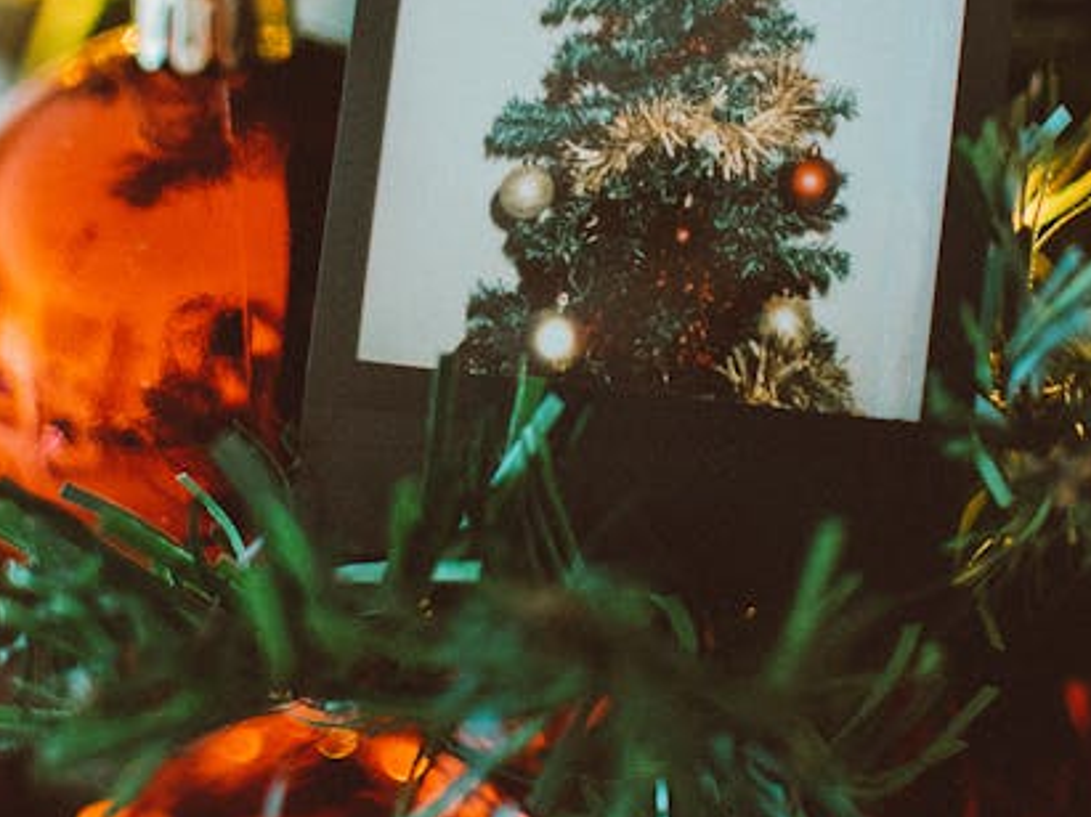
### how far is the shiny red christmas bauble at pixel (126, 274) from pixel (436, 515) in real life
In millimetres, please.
It's about 47 millimetres.

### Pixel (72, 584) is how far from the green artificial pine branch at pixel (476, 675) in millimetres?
My estimate is 31 millimetres.

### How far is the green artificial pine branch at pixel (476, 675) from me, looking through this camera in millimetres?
That's 173 millimetres.

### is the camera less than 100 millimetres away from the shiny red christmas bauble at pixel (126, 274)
no

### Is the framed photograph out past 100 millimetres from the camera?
yes

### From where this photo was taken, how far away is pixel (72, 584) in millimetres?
I'd say 182 millimetres.

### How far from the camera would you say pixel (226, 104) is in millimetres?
225 millimetres, roughly.

